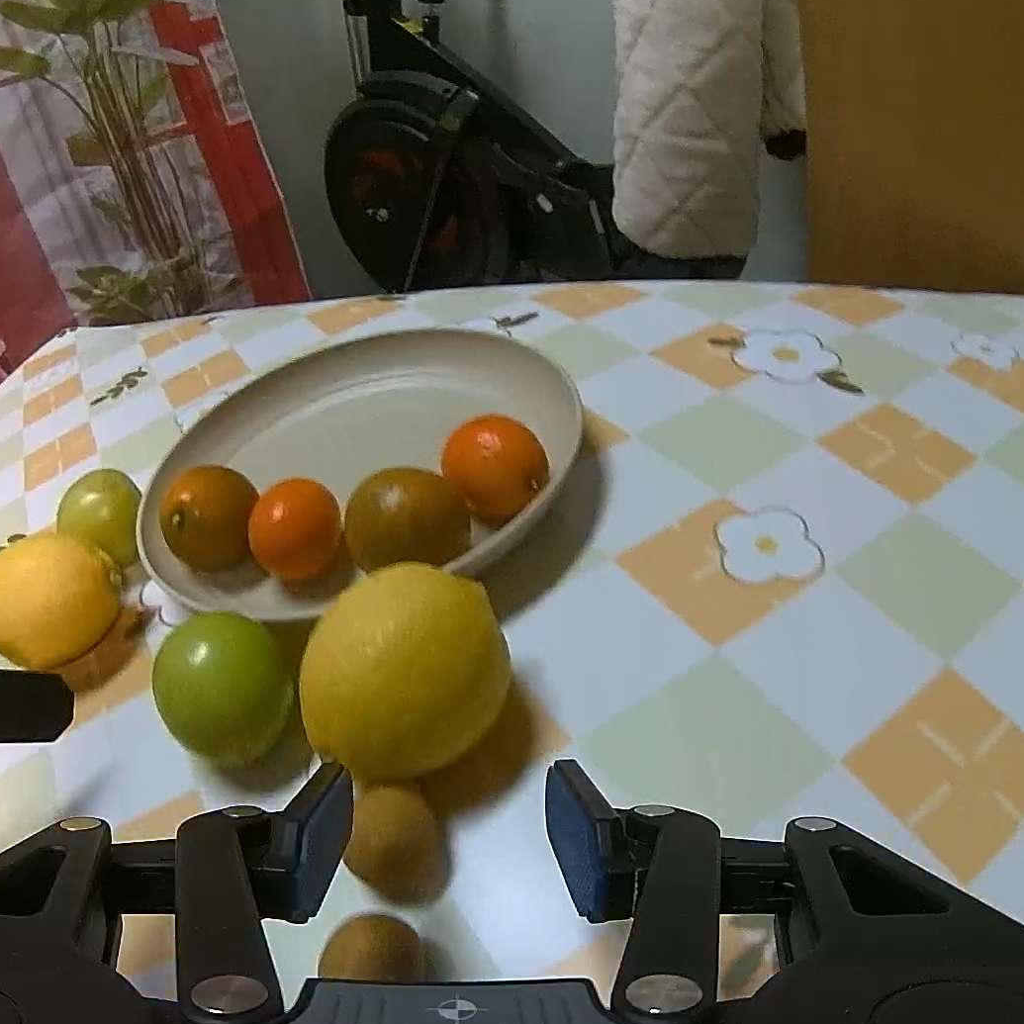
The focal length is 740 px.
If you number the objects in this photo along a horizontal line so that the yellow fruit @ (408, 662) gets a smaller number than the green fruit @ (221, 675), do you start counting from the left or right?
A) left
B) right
B
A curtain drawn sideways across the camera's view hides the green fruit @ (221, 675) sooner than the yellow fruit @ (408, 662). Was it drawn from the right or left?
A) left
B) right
A
